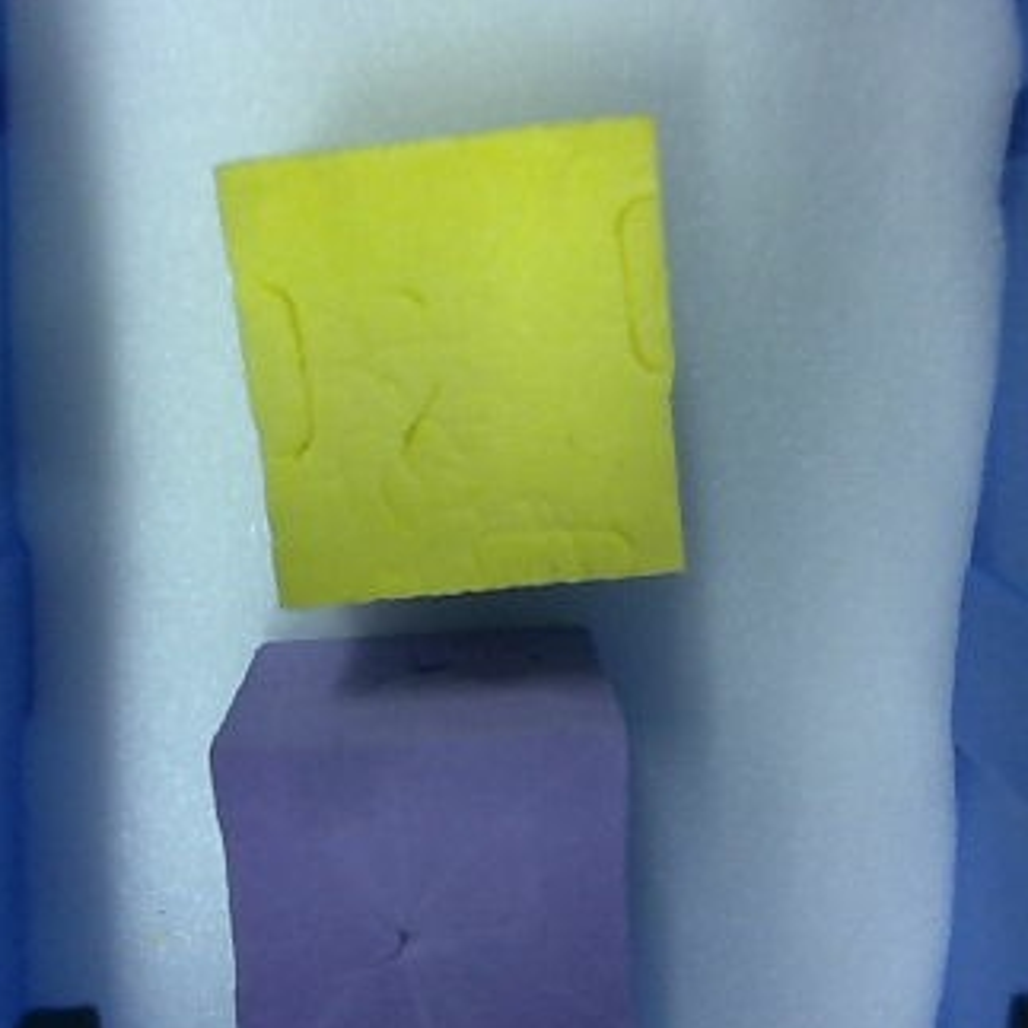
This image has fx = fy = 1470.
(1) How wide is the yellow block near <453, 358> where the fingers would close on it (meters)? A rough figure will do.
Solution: Best guess: 0.06 meters.
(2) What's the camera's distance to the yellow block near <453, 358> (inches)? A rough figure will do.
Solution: Around 8 inches.
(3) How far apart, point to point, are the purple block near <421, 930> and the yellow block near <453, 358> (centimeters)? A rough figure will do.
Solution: Approximately 8 centimeters.
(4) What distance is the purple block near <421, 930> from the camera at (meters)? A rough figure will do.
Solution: About 0.21 meters from the camera.
